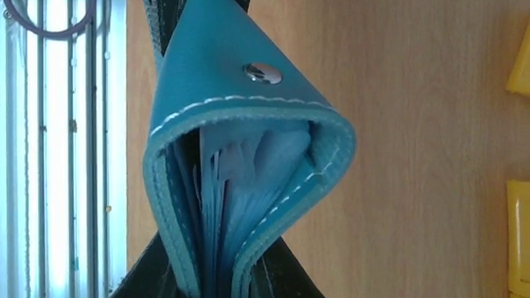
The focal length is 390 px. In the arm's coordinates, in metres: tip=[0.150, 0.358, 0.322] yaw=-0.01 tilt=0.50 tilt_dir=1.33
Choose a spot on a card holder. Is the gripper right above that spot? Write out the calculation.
Card holder: at (248, 148)
Spot straight below the gripper: (180, 141)
Offset right in the image ≈ 0.004 m
Offset up in the image ≈ 0.023 m
Image right, in the arm's axes = (cos(yaw), sin(yaw)) = (cos(-0.01), sin(-0.01)) = (1.000, -0.010)
Image up, in the arm's axes = (-sin(yaw), cos(yaw)) = (0.010, 1.000)
Move = offset right × image right + offset up × image up = 0.004 × (1.000, -0.010) + 0.023 × (0.010, 1.000) = (0.004, 0.023) m
New position = tip + move = (0.150, 0.358) + (0.004, 0.023) = (0.154, 0.381) m
Distance to move = √(0.004² + 0.023²) = 0.023 m
Lined up (within 0.02 m)? 0.023 ≥ 0.02, so no
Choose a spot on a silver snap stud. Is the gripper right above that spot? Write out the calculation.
Silver snap stud: at (261, 72)
Spot straight below the gripper: (180, 141)
Offset right in the image ≈ 0.005 m
Offset up in the image ≈ 0.038 m
Image right, in the arm's axes = (cos(yaw), sin(yaw)) = (cos(-0.01), sin(-0.01)) = (1.000, -0.010)
Image up, in the arm's axes = (-sin(yaw), cos(yaw)) = (0.010, 1.000)
Move = offset right × image right + offset up × image up = 0.005 × (1.000, -0.010) + 0.038 × (0.010, 1.000) = (0.005, 0.038) m
New position = tip + move = (0.150, 0.358) + (0.005, 0.038) = (0.155, 0.396) m
Distance to move = √(0.005² + 0.038²) = 0.038 m
Lined up (within 0.02 m)? 0.038 ≥ 0.02, so no
